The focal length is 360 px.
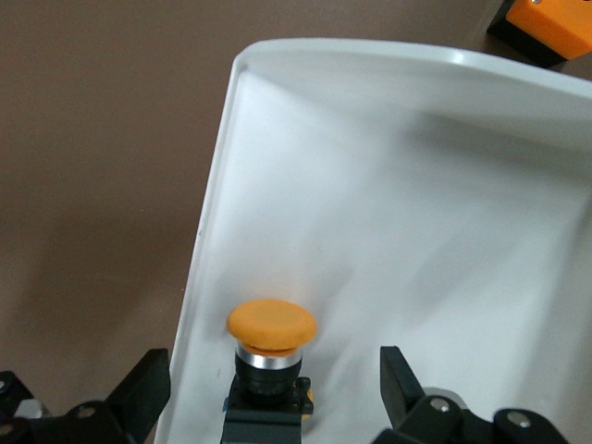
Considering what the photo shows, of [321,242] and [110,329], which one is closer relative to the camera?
[321,242]

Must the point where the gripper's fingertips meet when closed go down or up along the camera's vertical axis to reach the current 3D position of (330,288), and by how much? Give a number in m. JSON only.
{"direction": "up", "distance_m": 0.029}

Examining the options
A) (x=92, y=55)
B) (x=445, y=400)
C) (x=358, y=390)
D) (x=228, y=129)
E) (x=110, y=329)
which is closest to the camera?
(x=445, y=400)

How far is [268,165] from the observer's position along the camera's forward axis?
0.159 meters

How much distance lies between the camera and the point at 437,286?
171 millimetres

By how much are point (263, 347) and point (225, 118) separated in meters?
0.094

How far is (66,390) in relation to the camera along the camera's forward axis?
40.8 cm

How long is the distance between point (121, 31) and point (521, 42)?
15.57 inches

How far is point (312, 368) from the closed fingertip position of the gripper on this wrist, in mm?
22

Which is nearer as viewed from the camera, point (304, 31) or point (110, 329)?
point (304, 31)

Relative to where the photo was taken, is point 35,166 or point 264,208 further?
point 35,166

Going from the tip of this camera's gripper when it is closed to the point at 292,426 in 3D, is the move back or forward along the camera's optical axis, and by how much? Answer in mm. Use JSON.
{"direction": "back", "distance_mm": 19}

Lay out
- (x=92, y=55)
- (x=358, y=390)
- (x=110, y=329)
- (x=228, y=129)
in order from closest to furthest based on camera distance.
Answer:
(x=228, y=129), (x=358, y=390), (x=92, y=55), (x=110, y=329)

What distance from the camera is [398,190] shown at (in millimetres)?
163

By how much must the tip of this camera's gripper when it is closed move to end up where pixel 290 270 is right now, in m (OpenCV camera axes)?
(0.008, -0.038, 0.002)

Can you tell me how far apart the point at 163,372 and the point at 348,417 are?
9.4 centimetres

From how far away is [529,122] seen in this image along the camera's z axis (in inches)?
5.42

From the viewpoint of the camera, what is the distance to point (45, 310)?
1.287 feet

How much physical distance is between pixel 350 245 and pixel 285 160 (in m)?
0.049

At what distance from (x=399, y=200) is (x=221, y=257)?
0.279 ft

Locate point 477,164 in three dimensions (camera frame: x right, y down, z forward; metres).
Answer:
(0.082, -0.027, 0.162)

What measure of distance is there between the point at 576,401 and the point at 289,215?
0.513ft

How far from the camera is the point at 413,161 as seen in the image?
0.161 metres

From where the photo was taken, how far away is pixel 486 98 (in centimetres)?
12.1

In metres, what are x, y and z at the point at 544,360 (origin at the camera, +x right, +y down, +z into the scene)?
(0.120, 0.067, 0.173)

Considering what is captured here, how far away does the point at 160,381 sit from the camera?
0.462 ft

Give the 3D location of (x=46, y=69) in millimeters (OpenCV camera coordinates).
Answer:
(-253, -155, 357)
